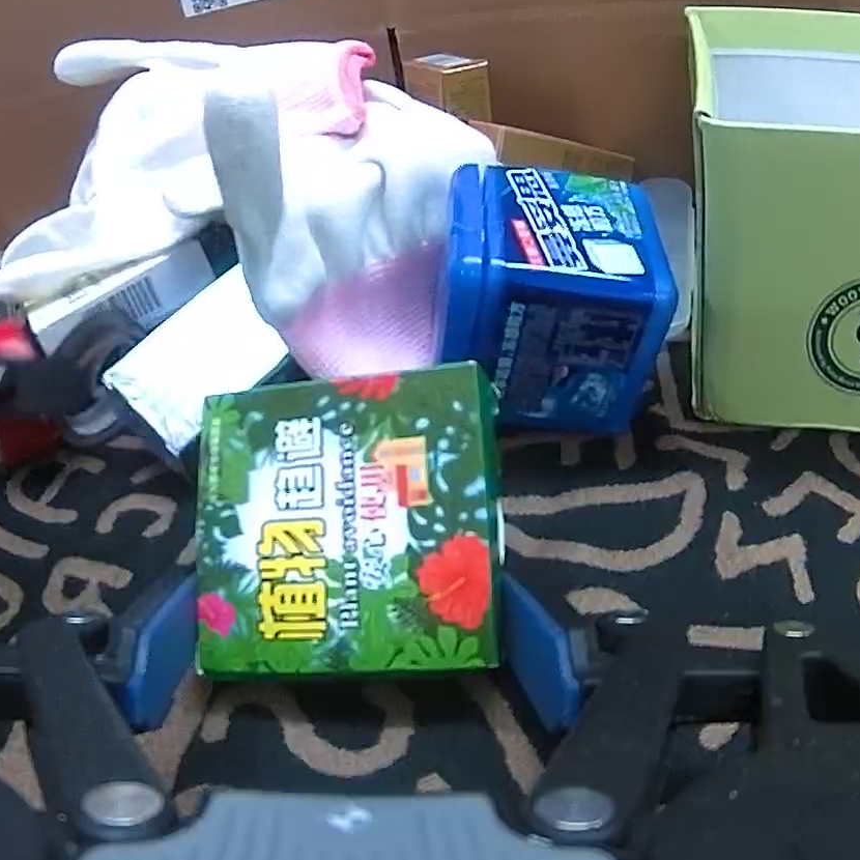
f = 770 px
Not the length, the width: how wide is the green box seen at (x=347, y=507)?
5.2 centimetres
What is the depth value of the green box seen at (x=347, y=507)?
12.8 centimetres
